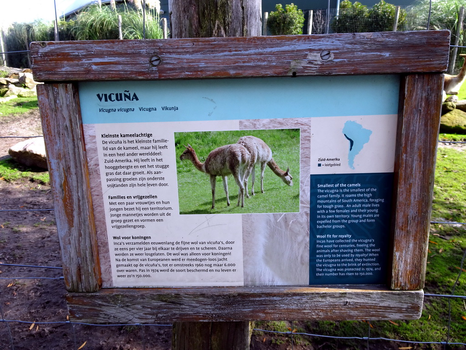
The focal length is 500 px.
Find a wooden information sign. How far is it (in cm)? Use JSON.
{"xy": [240, 131], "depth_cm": 80.9}
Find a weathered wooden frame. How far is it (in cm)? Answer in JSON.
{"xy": [232, 64], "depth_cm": 77.9}
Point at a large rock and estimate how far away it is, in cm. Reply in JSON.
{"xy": [30, 152], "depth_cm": 296.4}
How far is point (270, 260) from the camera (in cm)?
86.0
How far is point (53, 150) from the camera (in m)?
0.825
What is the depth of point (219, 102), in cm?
80.0
